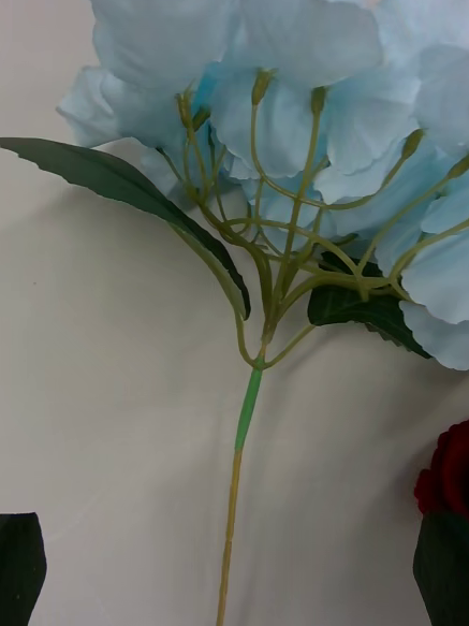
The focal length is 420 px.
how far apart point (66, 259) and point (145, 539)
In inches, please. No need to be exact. 5 inches
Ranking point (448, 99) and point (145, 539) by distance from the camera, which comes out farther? point (145, 539)
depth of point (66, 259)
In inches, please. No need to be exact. 7 inches
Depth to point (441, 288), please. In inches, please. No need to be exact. 4 inches
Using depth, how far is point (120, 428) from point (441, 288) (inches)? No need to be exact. 5 inches
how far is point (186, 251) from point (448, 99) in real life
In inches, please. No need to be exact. 4 inches
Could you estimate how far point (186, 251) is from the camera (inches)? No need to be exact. 7 inches
